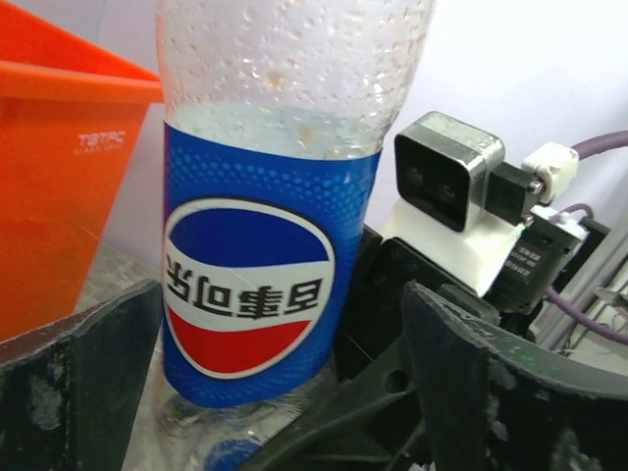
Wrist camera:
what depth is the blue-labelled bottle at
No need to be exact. 9 cm.
